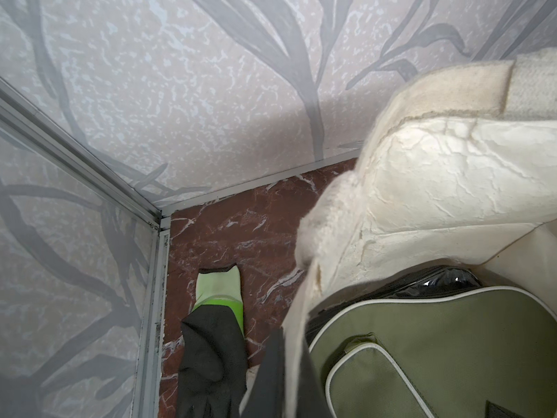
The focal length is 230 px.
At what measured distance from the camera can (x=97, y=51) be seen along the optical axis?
0.956ft

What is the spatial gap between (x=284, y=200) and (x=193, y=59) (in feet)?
0.84

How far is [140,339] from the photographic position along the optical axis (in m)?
0.44

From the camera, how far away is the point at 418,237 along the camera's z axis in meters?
0.20

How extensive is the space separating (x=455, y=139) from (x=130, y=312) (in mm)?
525

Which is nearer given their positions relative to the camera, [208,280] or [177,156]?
[208,280]

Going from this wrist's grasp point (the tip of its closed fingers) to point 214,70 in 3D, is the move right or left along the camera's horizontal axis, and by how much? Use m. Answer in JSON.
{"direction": "left", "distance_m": 0.092}

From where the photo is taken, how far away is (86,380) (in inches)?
13.26

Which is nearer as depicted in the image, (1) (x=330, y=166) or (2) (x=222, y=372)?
(2) (x=222, y=372)

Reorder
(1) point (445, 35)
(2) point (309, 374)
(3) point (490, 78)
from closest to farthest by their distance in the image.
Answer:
1. (2) point (309, 374)
2. (3) point (490, 78)
3. (1) point (445, 35)

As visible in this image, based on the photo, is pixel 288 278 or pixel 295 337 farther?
pixel 288 278

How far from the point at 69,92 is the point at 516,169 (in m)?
0.47

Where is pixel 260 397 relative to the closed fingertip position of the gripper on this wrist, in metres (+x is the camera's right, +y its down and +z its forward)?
(-0.008, -0.003, -0.032)

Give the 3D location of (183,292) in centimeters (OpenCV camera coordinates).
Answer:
(-16.3, 13.4, 41.2)

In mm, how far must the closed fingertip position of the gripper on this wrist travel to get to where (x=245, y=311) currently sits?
302

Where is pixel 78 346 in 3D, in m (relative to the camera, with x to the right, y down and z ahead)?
(-0.279, 0.180, 0.338)

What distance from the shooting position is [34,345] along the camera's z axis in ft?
0.96

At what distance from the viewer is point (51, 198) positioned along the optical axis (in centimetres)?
35.0

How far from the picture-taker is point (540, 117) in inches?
4.44

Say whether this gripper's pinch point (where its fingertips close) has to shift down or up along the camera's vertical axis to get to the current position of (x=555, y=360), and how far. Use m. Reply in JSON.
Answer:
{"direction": "down", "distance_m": 0.078}

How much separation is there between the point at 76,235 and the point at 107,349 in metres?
0.17

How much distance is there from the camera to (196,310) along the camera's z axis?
14.72 inches

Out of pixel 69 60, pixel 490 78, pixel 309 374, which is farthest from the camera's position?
pixel 69 60

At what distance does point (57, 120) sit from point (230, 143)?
245 millimetres

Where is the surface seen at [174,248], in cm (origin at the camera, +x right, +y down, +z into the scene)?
(-19.7, 7.2, 45.7)

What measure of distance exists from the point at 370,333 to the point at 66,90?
0.47 m

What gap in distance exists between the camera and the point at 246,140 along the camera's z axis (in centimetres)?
43.6
